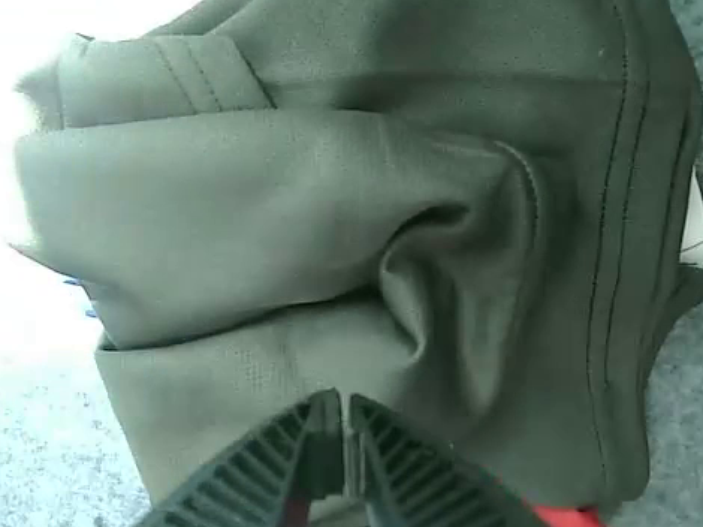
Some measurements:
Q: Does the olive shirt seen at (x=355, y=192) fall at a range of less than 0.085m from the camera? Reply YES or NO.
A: NO
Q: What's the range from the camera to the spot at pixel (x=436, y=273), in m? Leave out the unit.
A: 0.182
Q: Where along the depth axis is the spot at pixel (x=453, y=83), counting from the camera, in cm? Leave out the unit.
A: 18.9
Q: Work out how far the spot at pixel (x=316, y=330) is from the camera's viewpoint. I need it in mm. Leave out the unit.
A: 183
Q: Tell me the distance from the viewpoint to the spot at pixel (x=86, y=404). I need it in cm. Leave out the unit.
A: 28.2
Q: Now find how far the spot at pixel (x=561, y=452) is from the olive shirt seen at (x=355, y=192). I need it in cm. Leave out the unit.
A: 12.5
